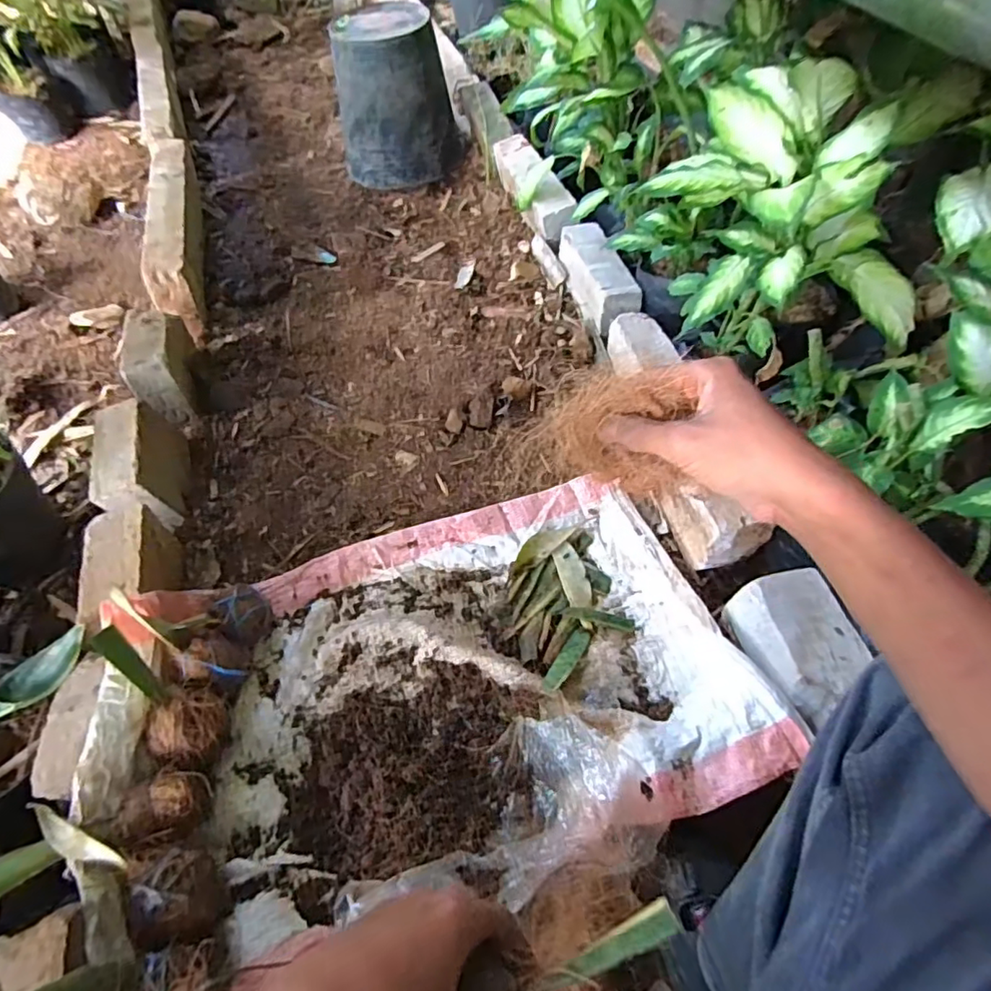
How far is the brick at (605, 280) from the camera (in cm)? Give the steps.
Edge pixels: (564, 227), (622, 314)
Actual size ~ 20.7 cm
Size in pixels = sqrt((622 - 564)**2 + (314 - 227)**2) = 105 px
Focal length ~ 570 px
Depth = focal length * actual size / size in pixels = 570 * 20.7 / 105 = 112.4 cm
